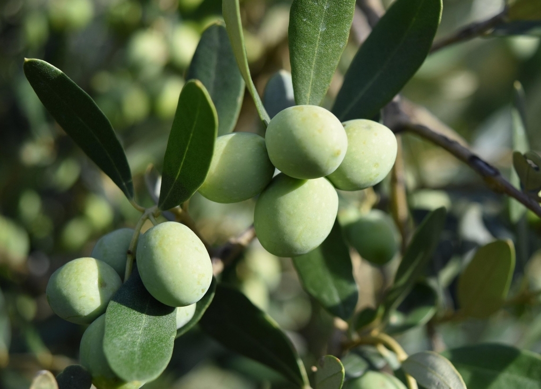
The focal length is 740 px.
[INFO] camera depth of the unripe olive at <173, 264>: 7.4 inches
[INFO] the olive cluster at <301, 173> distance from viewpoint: 7.5 inches
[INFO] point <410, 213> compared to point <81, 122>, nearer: Point <81, 122>
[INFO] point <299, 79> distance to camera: 8.4 inches
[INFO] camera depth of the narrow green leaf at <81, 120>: 8.4 inches
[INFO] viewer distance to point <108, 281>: 7.9 inches
